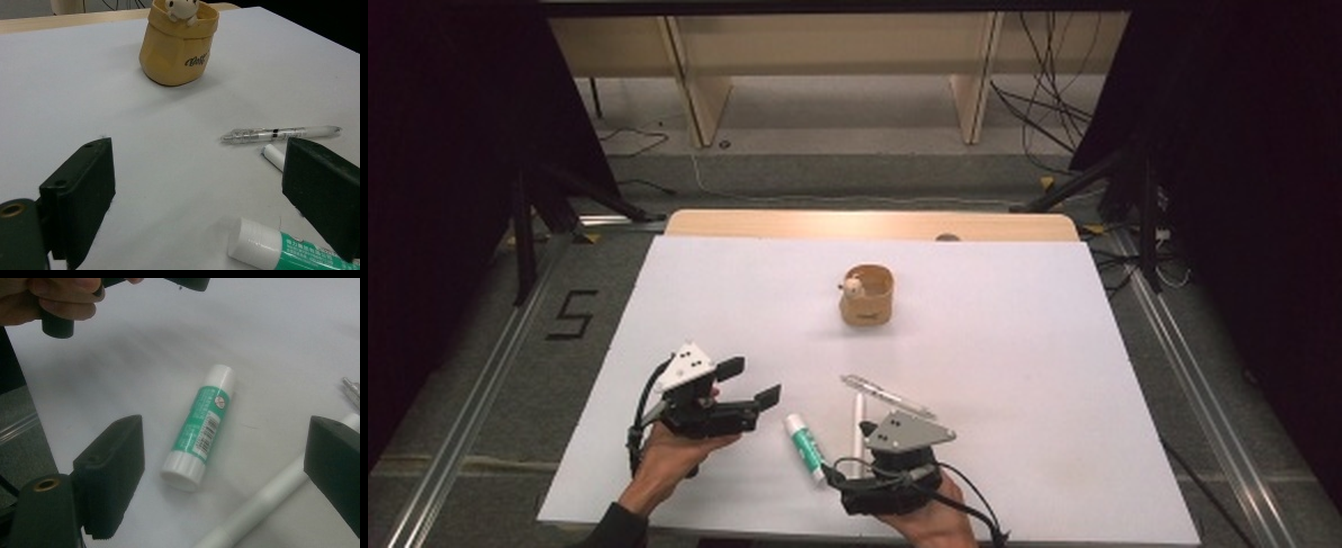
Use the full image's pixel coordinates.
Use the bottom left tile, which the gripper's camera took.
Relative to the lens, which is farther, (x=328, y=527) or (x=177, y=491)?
(x=177, y=491)

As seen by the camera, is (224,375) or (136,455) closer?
(136,455)

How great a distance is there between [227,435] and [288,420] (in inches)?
1.84

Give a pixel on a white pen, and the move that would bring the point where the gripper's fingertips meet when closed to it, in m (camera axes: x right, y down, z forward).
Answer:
(268, 502), offset (0.030, 0.043, 0.020)

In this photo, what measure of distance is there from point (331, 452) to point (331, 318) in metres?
0.230

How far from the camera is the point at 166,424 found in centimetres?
19.3

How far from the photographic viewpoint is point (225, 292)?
1.056 feet

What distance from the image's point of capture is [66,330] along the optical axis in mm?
211

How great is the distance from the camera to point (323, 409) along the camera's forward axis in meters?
0.175

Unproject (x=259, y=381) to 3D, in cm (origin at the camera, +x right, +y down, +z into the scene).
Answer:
(6.8, -2.7, 20.5)

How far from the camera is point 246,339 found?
0.247 metres

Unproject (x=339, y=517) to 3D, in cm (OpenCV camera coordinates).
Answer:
(8.8, 5.8, 12.7)

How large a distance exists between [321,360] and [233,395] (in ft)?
0.293

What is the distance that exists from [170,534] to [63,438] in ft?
0.391

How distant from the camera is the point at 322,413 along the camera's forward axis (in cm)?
17.3

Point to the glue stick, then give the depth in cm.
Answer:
(203, 424), 15.8 cm

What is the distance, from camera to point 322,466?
85 millimetres

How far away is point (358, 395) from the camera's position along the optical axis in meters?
0.170
